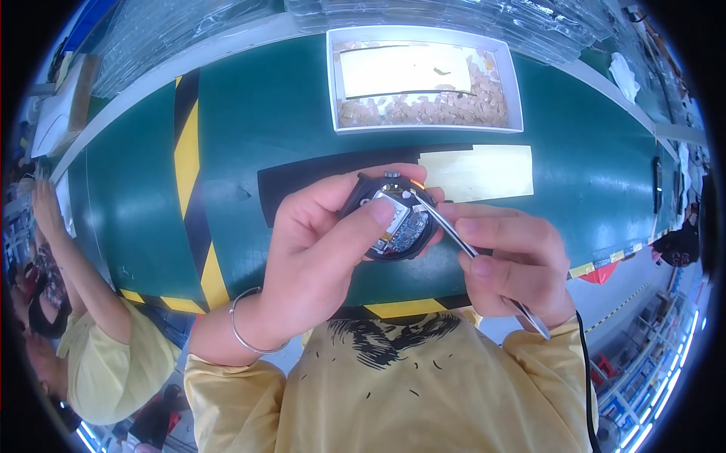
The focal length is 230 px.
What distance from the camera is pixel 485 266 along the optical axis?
10.0 cm

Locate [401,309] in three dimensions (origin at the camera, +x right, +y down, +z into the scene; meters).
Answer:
(0.042, 0.090, 0.239)

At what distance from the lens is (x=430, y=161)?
0.654ft

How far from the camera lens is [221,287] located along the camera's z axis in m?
0.23

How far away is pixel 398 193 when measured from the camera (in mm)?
120

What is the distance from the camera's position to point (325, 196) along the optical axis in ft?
0.41

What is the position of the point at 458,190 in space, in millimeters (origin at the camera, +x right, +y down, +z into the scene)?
(92, -35, 207)

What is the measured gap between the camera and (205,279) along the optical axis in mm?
229

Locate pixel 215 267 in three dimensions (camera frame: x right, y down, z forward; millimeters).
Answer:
(-167, 46, 224)

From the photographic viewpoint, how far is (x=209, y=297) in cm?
23.6

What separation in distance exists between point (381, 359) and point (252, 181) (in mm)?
224

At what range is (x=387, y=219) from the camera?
115mm

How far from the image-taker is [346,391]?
18.2cm
